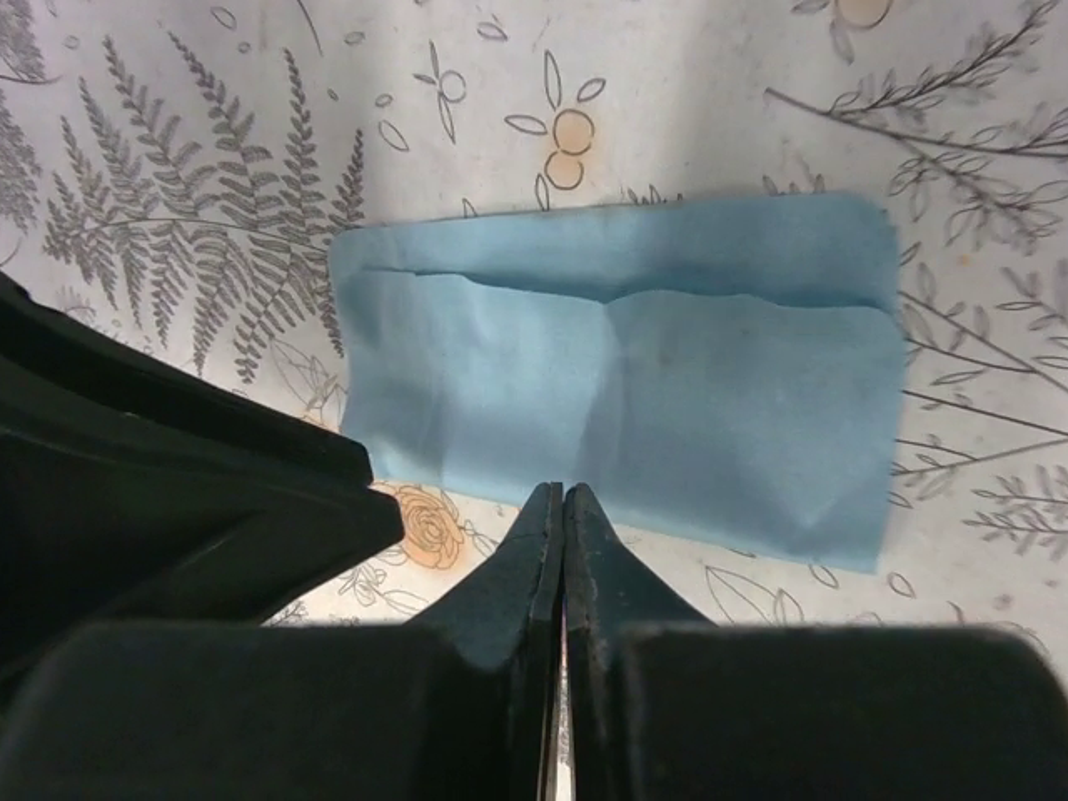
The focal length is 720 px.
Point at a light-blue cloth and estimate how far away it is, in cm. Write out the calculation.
Pixel: (643, 351)
Edges: (612, 207), (629, 522)
Size in the image = sqrt((629 - 612)^2 + (522 - 207)^2) = 315 px
True size: about 7.1 cm
Depth = focal length * true size / size in the image = 720 * 7.1 / 315 = 16.2 cm
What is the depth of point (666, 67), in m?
0.138
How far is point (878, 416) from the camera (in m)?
0.140
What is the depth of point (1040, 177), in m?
0.116
